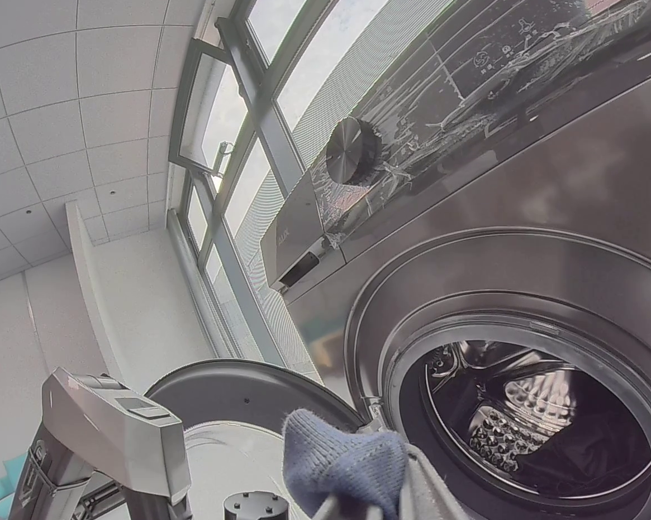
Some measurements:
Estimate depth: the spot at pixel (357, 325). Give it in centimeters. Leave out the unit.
33.9
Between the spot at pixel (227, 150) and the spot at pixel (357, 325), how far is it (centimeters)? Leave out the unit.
241.2
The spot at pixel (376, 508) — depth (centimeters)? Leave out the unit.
5.4
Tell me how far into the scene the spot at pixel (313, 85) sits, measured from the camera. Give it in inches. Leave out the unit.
58.6
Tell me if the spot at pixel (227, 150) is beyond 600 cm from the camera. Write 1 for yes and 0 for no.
0
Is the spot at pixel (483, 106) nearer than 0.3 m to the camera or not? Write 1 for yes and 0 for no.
1
